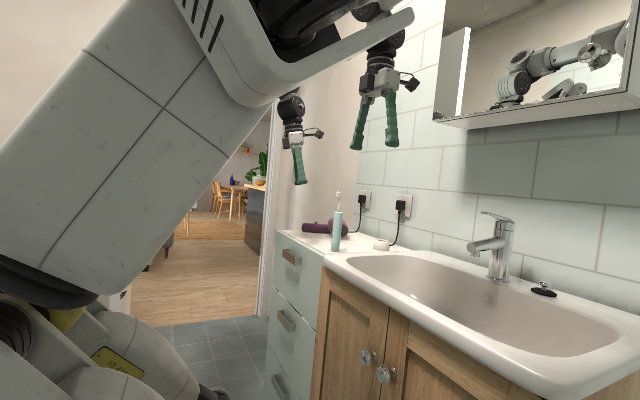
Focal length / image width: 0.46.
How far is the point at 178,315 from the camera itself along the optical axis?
215.6cm

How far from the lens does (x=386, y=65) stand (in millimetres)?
680

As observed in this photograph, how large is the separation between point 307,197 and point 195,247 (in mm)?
2713

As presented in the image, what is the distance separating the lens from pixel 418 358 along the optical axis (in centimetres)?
54.3

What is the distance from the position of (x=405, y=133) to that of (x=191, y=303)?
6.822ft

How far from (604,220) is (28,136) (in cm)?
96.6

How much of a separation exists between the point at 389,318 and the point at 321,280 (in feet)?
0.952

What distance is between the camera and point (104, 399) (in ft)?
1.223

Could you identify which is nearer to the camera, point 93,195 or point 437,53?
point 93,195

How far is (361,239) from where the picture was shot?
4.124ft

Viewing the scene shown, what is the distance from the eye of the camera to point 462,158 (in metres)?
0.975

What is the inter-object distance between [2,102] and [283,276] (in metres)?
1.667

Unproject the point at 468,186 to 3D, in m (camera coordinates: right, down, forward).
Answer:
(0.467, -0.042, 0.950)

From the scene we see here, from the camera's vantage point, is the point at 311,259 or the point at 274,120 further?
the point at 274,120

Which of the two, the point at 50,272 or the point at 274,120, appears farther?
the point at 274,120

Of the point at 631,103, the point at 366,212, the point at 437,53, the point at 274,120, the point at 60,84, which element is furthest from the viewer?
the point at 274,120

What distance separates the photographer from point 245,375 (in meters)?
1.578

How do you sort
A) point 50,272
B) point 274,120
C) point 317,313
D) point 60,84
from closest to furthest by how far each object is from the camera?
1. point 60,84
2. point 50,272
3. point 317,313
4. point 274,120

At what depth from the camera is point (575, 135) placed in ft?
2.329

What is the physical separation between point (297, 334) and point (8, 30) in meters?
2.003

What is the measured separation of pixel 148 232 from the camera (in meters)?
0.328

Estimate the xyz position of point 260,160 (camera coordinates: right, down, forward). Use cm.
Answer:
(-104.9, -69.6, 532.6)

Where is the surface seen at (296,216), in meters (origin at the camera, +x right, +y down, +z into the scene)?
(-0.167, 0.117, 2.147)
